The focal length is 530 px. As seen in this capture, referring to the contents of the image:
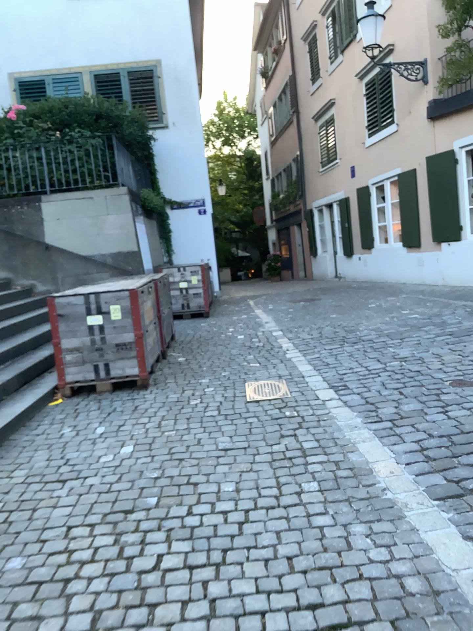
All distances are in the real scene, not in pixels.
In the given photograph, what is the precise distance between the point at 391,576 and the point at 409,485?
72cm

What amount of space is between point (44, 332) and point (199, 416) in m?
1.88

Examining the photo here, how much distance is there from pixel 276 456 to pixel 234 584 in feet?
3.83

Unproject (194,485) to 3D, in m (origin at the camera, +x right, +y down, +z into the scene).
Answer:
(-0.22, 0.95, 2.85)

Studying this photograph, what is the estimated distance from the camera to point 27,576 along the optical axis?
219cm

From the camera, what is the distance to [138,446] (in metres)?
3.48

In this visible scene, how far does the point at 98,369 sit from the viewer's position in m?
4.83

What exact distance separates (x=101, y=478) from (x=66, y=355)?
2.01 m

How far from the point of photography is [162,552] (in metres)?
2.26

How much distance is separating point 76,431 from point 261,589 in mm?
2282

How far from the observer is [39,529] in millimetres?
2543

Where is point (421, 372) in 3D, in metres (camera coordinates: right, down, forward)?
(1.54, 0.53, 4.38)

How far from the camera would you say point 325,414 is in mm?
3770

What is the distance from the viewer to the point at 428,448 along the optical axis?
9.70 feet

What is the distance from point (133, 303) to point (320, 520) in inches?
116

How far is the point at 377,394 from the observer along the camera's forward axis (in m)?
4.02

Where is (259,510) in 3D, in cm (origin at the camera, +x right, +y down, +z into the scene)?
(11, 97, 255)

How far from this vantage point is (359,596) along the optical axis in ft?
6.17
